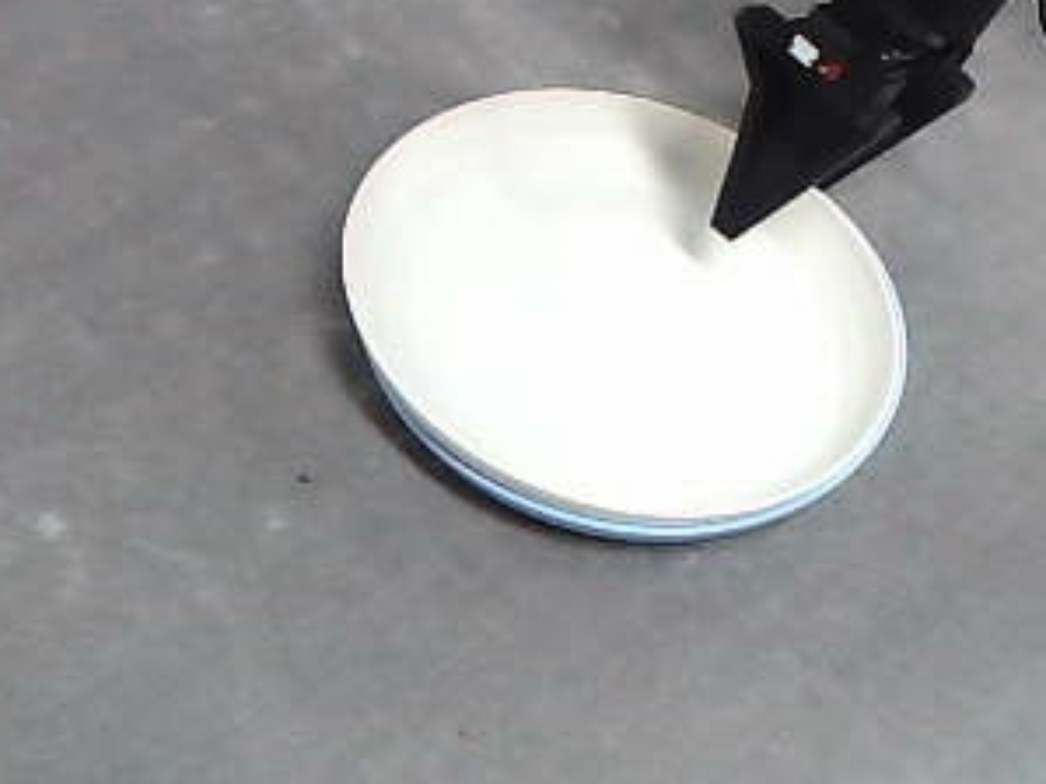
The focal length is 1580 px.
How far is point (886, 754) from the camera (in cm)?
51.8
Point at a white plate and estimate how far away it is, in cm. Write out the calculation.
Position in the image: (631, 372)
Edge pixels: (381, 160), (847, 471)
Size in pixels = sqrt((847 - 381)^2 + (471 - 160)^2) = 560 px
True size ≈ 20.5 cm
Distance from the camera = focal length * true size / size in pixels = 1580 * 20.5 / 560 = 57.8 cm
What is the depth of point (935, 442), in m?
0.597
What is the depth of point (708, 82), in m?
0.684
